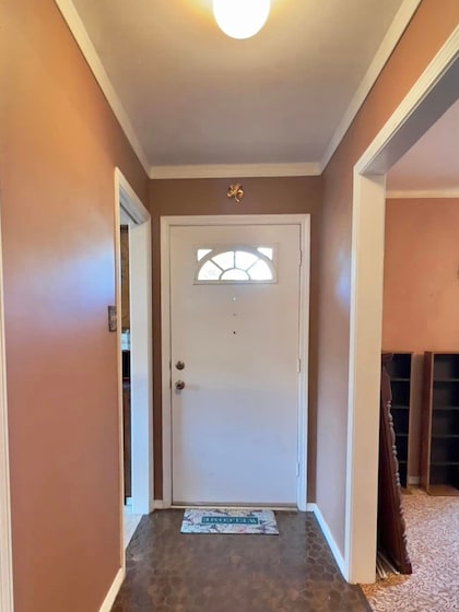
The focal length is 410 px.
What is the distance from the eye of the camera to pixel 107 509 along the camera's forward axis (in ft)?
5.77

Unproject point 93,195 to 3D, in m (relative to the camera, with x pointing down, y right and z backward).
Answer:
(-0.44, -0.56, -1.74)

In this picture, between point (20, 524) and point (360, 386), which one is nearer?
point (20, 524)

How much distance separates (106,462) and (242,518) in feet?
4.29

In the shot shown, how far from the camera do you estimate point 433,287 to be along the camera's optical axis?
356 cm

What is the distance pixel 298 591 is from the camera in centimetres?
186

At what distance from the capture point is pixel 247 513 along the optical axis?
8.88 feet

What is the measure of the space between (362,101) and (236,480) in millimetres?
2365

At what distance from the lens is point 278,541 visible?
234 cm

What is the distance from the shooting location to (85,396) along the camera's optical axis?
155 centimetres

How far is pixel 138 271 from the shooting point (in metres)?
2.83

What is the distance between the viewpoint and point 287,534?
2421mm

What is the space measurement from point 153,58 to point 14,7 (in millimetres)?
748

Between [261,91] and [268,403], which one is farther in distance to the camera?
[268,403]

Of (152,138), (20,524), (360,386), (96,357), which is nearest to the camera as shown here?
(20,524)

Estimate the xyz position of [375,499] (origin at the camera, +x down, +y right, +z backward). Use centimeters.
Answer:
(98, 73, -198)

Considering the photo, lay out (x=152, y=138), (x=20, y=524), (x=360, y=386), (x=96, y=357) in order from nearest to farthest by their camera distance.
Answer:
1. (x=20, y=524)
2. (x=96, y=357)
3. (x=360, y=386)
4. (x=152, y=138)

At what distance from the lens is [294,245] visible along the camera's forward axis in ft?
9.64

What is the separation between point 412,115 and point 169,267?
69.8 inches

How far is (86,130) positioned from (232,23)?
65 centimetres

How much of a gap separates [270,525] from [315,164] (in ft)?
7.88

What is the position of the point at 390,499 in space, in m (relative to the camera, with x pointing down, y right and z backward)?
(1.07, 0.88, -2.15)
